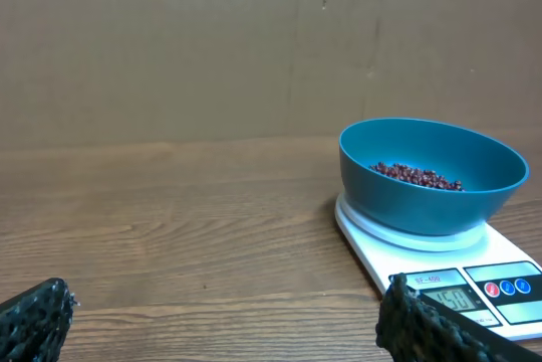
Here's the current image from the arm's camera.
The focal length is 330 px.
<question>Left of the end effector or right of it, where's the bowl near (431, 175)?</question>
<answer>right</answer>
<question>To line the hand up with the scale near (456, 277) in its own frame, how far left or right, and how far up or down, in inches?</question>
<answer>7.8 inches to the right / 5.0 inches down</answer>
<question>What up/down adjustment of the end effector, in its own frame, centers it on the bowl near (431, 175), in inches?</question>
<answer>3.5 inches down</answer>
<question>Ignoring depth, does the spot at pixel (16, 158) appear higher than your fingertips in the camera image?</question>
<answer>yes</answer>
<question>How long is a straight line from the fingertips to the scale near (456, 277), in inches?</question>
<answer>11.0 inches</answer>
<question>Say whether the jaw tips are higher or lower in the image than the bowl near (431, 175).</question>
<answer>lower</answer>
